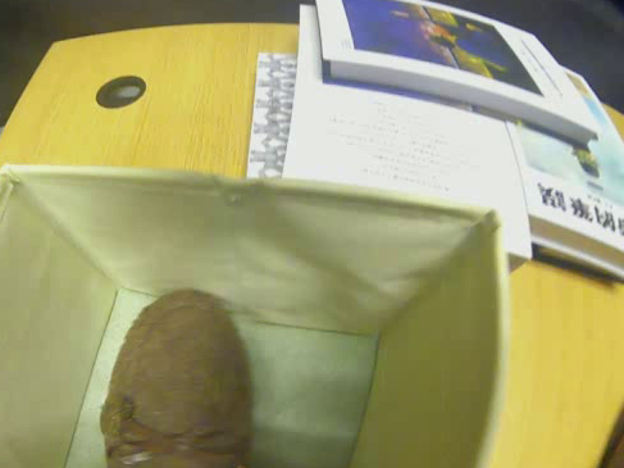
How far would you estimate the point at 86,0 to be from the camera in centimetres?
45.7

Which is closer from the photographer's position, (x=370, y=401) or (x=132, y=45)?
(x=370, y=401)

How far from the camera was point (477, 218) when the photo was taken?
13.6 cm

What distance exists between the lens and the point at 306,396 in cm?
25.4

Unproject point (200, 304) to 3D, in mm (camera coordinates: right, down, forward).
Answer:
(-64, 46, 233)

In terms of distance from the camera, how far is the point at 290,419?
245 mm

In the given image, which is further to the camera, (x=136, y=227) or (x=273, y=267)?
(x=273, y=267)

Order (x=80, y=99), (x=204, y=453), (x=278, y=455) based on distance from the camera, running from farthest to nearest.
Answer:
(x=80, y=99), (x=278, y=455), (x=204, y=453)

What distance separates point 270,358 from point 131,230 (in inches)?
5.52

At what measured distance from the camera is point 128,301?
0.866ft

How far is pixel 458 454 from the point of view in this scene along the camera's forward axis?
123 millimetres

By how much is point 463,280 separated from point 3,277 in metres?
0.186

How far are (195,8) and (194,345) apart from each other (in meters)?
0.512

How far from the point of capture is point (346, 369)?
26.5 centimetres

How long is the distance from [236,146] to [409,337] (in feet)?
0.791

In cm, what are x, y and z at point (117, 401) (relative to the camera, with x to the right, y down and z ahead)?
(-10.1, 10.5, 19.2)

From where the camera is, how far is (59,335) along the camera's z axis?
18.4cm

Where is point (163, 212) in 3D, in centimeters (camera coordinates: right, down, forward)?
(-5.8, -1.1, 16.0)

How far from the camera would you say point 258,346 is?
26.7 centimetres

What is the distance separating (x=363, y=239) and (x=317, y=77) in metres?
0.204

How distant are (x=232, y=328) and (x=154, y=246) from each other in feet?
0.251

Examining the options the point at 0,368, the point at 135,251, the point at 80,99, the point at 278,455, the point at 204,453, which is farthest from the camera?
the point at 80,99
